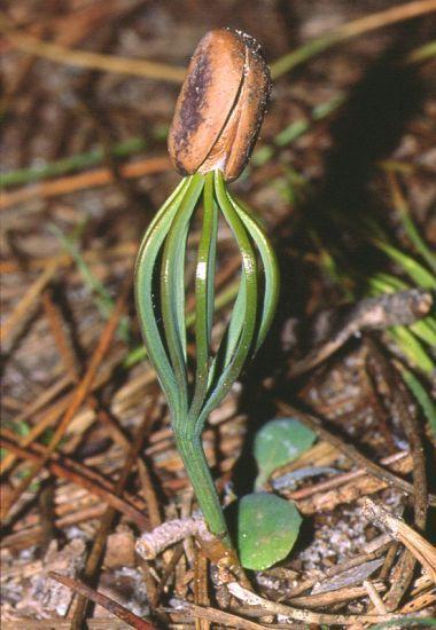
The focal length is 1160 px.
### Looking at this photo, what's the depth of the round green leaf at (265, 529)?
14.6 centimeters

### The spot at pixel (157, 493) — depth?
16.4 centimeters

### For the log: distance between the spot at pixel (157, 493) and the round green leaf at (265, 529)?
2.3 centimeters

